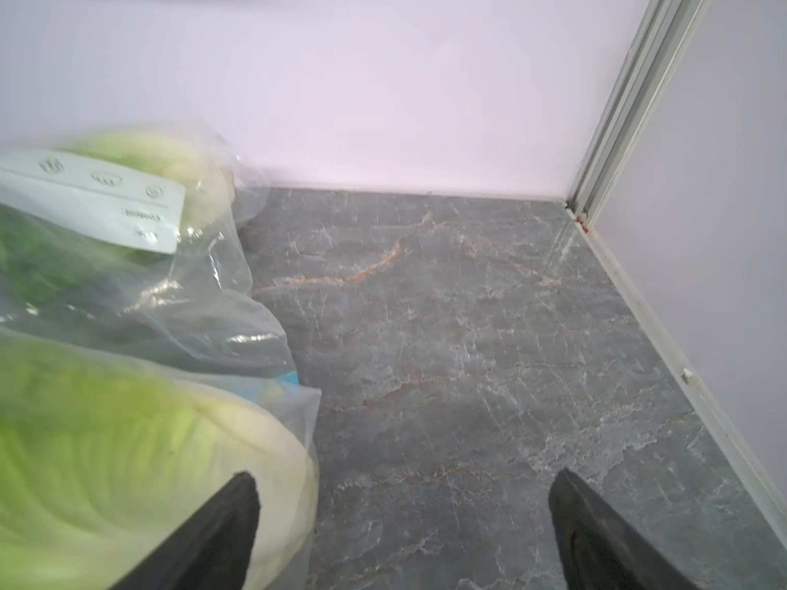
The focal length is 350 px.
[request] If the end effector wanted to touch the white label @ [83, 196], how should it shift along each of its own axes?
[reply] Left 7.8 in, up 1.8 in, forward 6.0 in
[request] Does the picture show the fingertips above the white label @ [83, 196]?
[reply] No
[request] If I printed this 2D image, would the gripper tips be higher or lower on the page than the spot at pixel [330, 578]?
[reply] Higher
